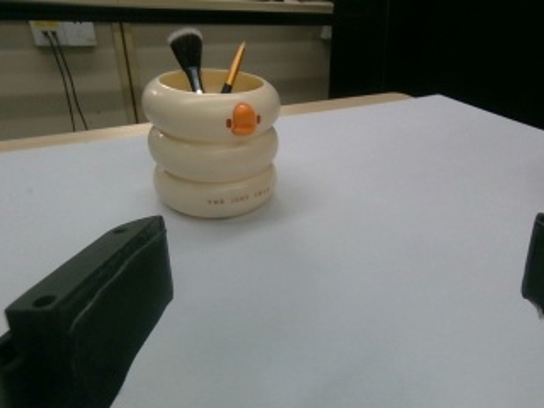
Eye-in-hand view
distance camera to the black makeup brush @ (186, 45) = 28.9 cm
